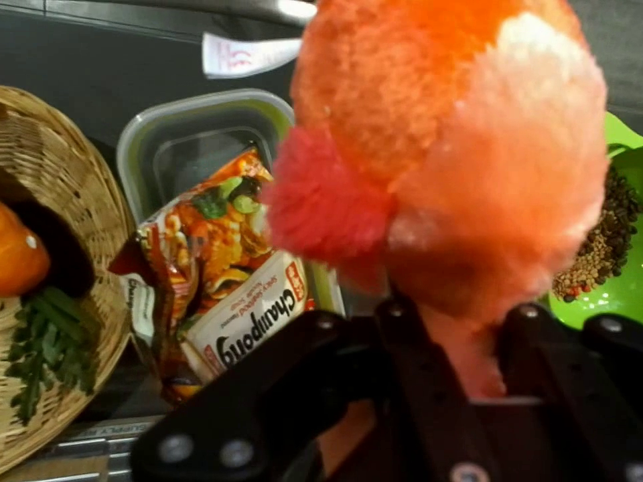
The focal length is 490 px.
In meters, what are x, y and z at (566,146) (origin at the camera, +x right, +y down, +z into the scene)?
(0.055, -0.021, 0.107)

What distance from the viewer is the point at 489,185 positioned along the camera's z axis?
11.0 centimetres

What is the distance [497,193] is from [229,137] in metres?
0.280

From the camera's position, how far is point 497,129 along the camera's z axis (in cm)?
10.7

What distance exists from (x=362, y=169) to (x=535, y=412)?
65 millimetres

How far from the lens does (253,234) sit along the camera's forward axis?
0.317m

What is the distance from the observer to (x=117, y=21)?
1.071 ft

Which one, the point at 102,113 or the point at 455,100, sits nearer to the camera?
the point at 455,100

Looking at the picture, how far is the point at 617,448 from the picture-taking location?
0.072 metres

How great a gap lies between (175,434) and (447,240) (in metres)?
0.071

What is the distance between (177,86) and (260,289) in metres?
0.153

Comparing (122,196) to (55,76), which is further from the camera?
(55,76)

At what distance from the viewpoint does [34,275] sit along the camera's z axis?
28.5cm

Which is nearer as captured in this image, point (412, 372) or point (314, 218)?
point (412, 372)

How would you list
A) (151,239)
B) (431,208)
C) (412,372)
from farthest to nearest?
(151,239)
(431,208)
(412,372)

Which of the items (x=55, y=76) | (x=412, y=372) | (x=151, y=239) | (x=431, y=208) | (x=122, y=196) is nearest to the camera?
(x=412, y=372)

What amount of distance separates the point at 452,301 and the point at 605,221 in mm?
402

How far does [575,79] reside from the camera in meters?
0.106

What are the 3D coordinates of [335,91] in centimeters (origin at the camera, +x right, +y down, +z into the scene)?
(0.4, -3.6, 11.7)

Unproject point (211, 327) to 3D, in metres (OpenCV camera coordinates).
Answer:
(-0.063, 0.050, 0.285)

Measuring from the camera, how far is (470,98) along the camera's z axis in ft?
0.350

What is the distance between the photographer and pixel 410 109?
0.110 metres

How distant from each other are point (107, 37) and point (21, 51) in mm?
51
